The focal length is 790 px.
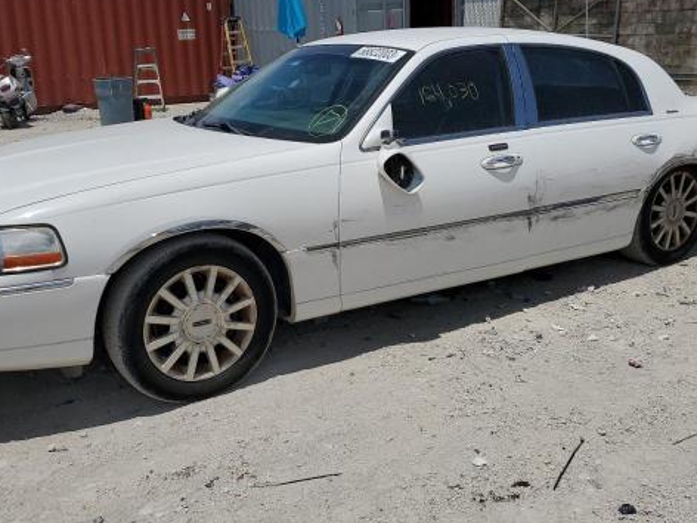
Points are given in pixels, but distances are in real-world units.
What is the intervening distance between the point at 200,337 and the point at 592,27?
1537 centimetres

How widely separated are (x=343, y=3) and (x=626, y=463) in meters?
11.2

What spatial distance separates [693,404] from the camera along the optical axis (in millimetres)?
3431

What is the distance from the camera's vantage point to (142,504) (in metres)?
2.76

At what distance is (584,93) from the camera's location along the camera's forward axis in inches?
176

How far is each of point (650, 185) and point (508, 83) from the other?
3.87 ft

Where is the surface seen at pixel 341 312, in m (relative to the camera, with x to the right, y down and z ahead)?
(-0.04, 0.27, 4.13)

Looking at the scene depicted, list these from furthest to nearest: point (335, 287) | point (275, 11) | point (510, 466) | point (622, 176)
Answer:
point (275, 11) > point (622, 176) > point (335, 287) > point (510, 466)

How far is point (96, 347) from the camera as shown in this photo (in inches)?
141

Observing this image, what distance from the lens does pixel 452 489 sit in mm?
2842

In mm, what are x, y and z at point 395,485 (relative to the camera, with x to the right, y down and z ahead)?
(166, 805, 2866)

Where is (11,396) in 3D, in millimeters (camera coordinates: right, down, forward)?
(-1518, 608, 3505)

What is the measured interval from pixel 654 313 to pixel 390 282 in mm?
1600

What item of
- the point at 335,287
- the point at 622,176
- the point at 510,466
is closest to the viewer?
the point at 510,466

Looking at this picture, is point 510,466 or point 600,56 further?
point 600,56

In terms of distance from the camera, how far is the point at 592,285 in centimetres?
483

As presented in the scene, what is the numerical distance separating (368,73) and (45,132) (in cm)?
970

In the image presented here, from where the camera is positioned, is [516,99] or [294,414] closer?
[294,414]

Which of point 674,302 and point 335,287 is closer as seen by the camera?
point 335,287

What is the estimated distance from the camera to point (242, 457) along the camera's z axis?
304 cm

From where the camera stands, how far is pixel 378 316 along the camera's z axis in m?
4.37

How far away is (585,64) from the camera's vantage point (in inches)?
178

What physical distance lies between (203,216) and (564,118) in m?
2.17
